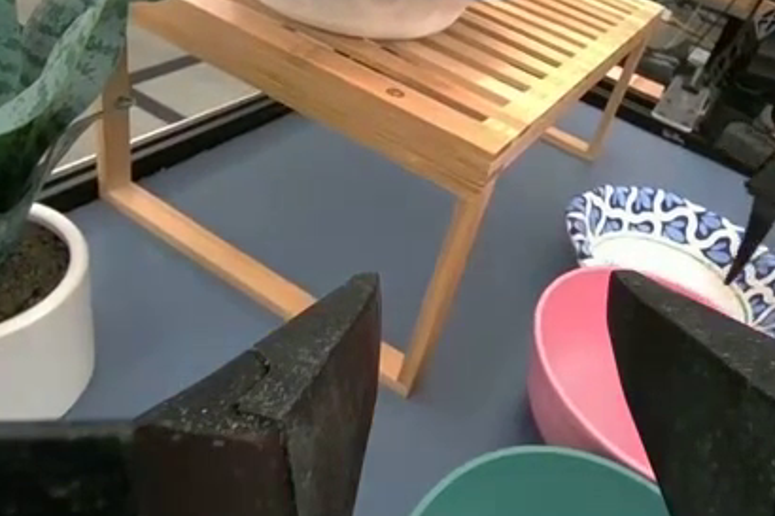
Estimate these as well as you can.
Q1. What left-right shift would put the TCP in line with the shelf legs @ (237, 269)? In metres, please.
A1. Left by 0.137m

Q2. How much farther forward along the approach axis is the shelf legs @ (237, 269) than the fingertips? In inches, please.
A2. About 9.6in

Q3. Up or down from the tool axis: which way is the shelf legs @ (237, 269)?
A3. Down

